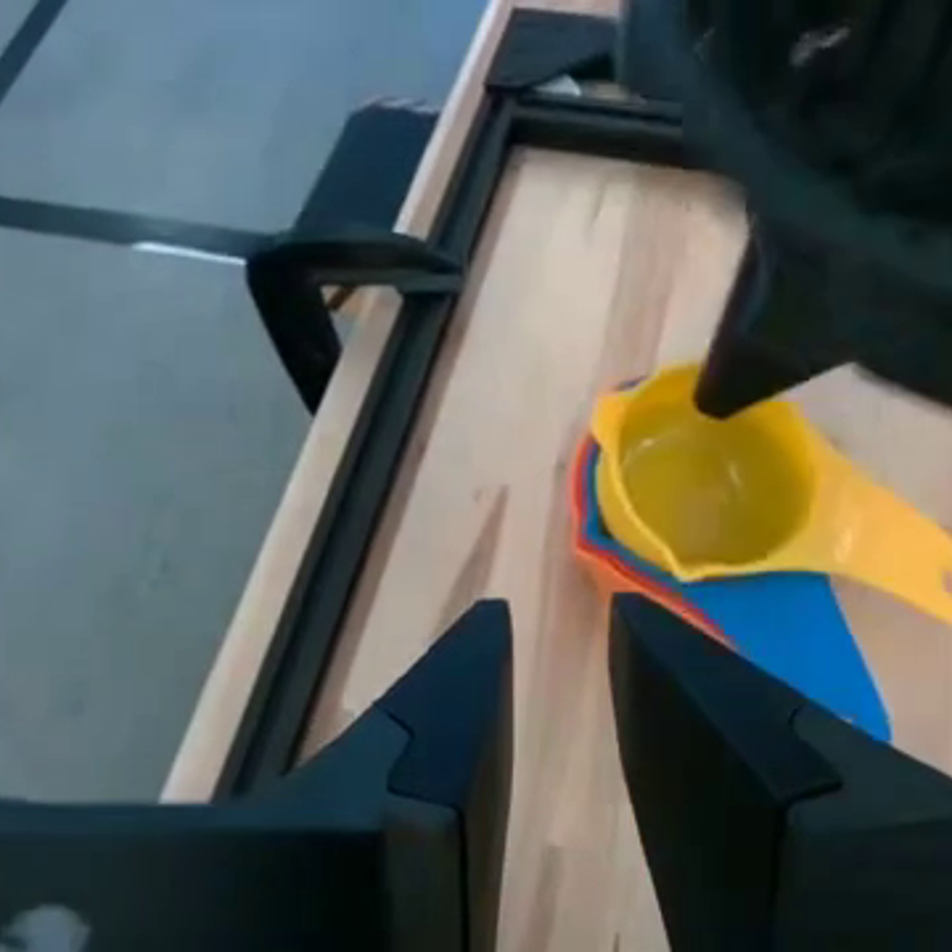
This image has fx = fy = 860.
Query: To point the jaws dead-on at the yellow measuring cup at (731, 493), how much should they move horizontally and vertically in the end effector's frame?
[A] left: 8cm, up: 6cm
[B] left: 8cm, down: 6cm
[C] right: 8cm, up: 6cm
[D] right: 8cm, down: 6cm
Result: [D]
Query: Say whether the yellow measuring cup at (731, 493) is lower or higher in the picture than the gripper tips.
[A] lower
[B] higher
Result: [B]
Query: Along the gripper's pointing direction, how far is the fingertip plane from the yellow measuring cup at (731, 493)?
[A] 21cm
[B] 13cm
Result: [A]
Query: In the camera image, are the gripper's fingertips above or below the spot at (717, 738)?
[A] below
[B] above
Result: [B]
